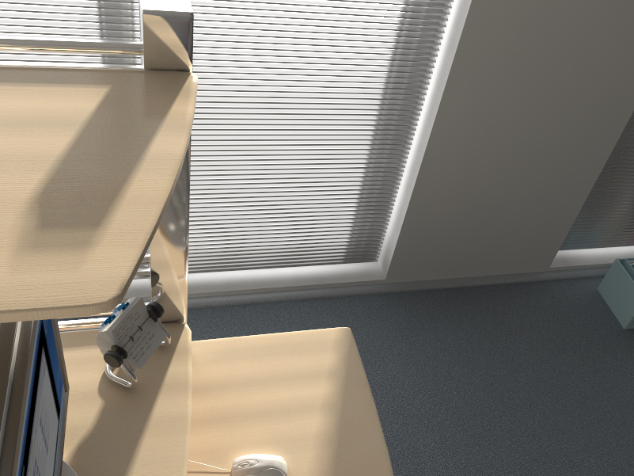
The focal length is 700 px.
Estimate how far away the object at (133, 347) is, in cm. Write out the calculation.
Endpoints: (162, 306), (105, 372)
Real size ≈ 16.7 cm
Size in the image = √((162 - 105)² + (372 - 306)²) = 87 px
Depth = focal length × real size / size in the image = 700 × 16.7 / 87 = 134.4 cm
